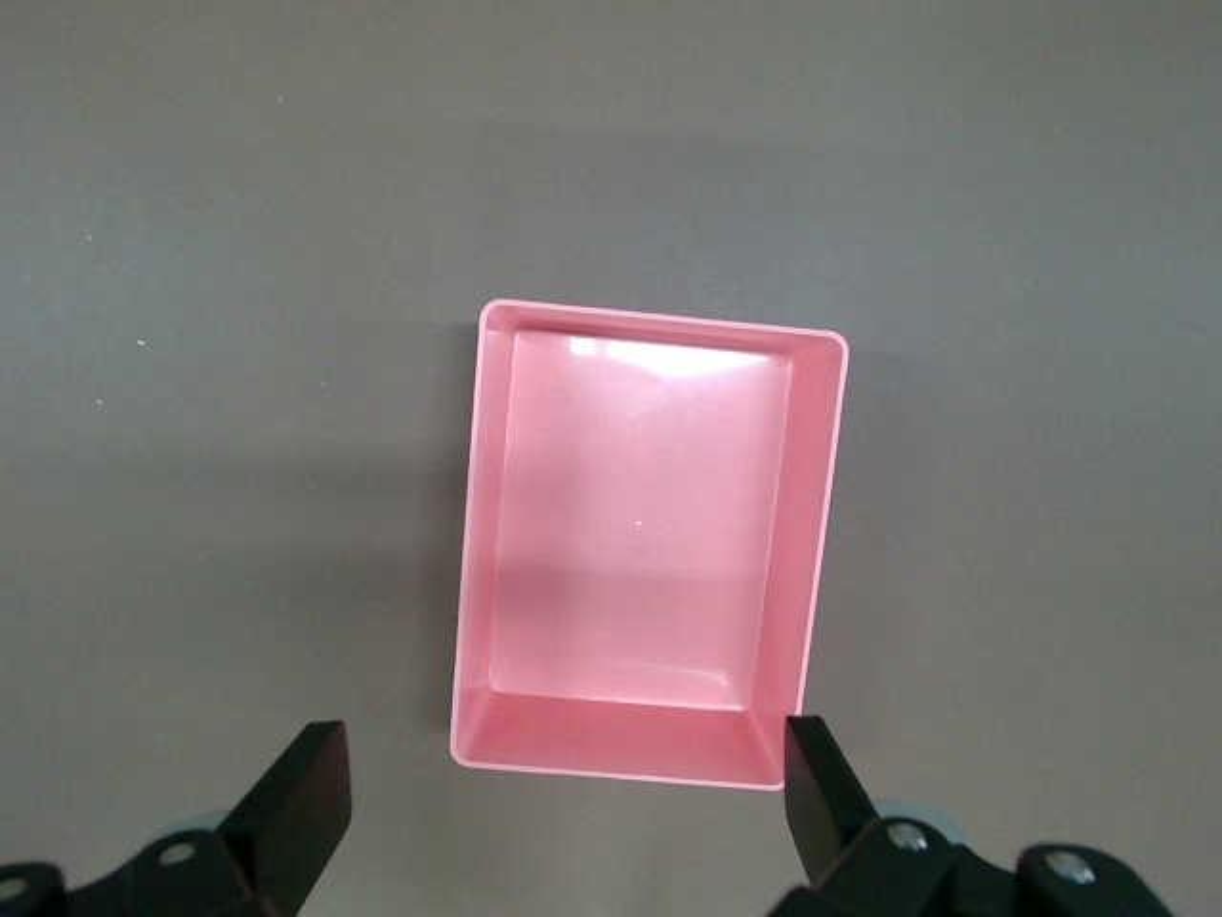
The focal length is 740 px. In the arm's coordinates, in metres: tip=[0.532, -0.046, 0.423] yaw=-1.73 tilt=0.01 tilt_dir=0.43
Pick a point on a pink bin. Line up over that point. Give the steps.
Pink bin: at (655, 449)
Where the gripper would land: (599, 478)
Gap right in the image ~ 0.045 m
Gap up in the image ~ 0.021 m
Image right, in the arm's axes = (cos(yaw), sin(yaw)) = (cos(-1.73), sin(-1.73)) = (-0.159, -0.987)
Image up, in the arm's axes = (-sin(yaw), cos(yaw)) = (0.987, -0.159)
Move = gap right * image right + gap up * image up = 0.045 * (-0.159, -0.987) + 0.021 * (0.987, -0.159) = (0.014, -0.048) m
New position = tip + move = (0.532, -0.046) + (0.014, -0.048) = (0.546, -0.094) m
Distance to move = sqrt(0.014**2 + (-0.048)**2) = 0.050 m
Already lined up (within 0.02 m)? 0.050 >= 0.02, so no
